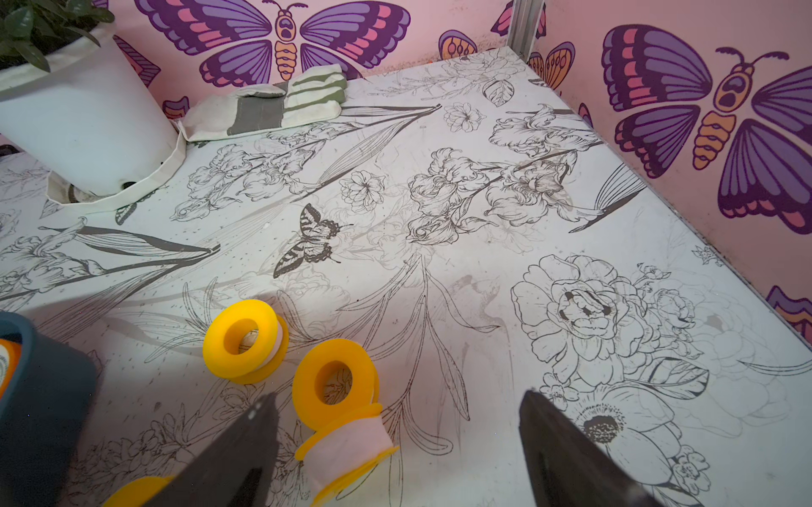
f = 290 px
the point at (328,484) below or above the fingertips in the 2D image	Below
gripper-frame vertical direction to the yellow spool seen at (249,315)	Down
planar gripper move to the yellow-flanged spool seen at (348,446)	Left: 2.9 cm, down: 7.2 cm
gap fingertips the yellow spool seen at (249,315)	18.6 cm
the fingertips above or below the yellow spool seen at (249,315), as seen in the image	Below
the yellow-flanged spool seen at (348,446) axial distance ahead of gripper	3.2 cm
